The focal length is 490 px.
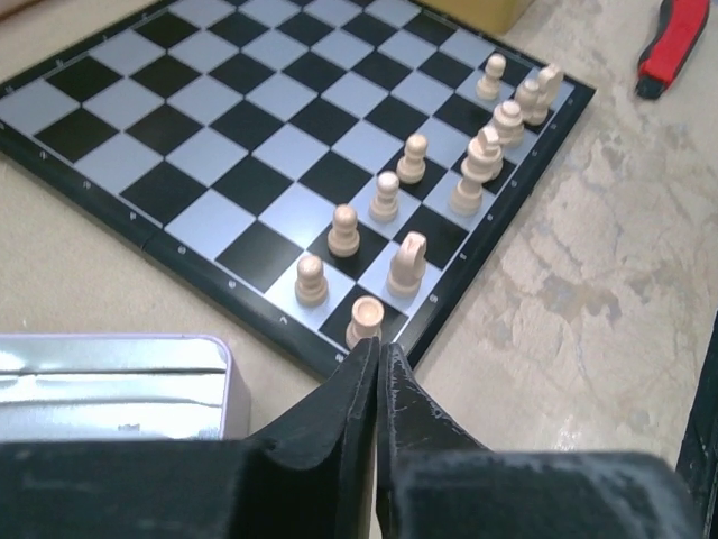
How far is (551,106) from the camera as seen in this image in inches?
12.63

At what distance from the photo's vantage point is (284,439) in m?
0.077

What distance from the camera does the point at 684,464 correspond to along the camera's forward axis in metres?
0.222

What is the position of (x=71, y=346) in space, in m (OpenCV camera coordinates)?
(-0.110, 0.029, 0.195)

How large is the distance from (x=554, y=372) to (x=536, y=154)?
0.452 feet

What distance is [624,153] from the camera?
327 mm

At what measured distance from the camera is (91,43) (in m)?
0.317

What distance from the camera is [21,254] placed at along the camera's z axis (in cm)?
25.8

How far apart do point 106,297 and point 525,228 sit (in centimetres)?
23.2

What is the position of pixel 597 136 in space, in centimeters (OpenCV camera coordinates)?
(17.2, -9.6, 33.4)

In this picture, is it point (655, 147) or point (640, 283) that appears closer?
point (640, 283)

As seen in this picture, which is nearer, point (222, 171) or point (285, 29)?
point (222, 171)

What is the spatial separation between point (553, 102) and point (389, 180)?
161mm

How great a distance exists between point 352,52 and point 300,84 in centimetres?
5.0

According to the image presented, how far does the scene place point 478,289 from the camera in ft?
0.865

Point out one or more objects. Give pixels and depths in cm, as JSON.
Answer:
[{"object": "board", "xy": [202, 124], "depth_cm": 28.9}]

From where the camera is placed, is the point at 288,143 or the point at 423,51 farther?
the point at 423,51

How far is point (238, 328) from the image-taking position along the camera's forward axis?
0.801 feet
